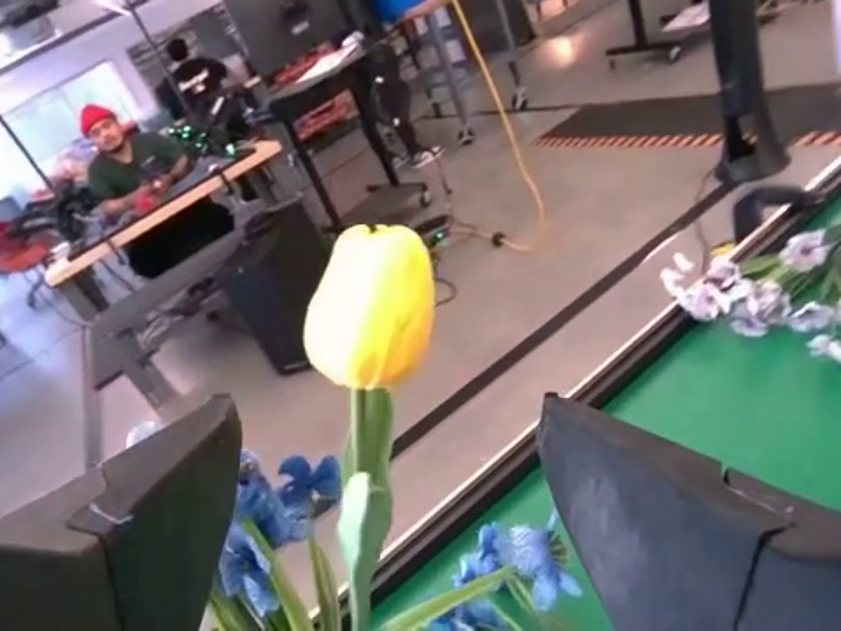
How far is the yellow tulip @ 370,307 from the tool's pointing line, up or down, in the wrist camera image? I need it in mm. up 11
